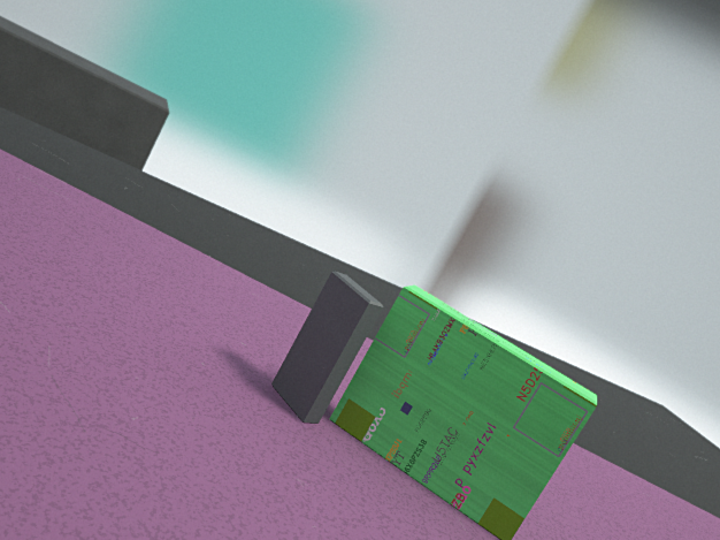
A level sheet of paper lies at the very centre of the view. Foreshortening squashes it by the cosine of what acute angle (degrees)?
80 degrees
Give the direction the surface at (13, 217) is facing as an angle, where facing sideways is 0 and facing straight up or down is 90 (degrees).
90 degrees
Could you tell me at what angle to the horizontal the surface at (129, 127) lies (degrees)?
90 degrees
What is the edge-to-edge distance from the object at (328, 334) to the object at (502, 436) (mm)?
9 millimetres
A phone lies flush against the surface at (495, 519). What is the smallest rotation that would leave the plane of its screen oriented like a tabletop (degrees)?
90 degrees
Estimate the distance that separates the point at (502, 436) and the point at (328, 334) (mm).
71 millimetres
